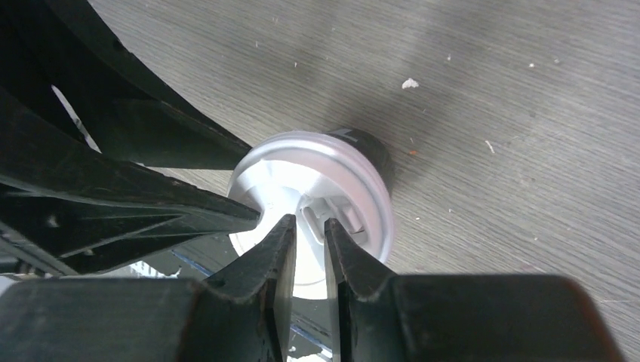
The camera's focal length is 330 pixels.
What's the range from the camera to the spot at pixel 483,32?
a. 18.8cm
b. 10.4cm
a.
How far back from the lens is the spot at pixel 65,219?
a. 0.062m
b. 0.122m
b.
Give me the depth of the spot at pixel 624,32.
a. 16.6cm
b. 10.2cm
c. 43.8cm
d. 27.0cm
a.
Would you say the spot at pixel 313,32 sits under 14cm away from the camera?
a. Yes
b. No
b.
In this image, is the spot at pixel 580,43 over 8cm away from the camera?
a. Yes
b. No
a.
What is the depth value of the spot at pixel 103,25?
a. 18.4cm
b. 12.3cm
b.
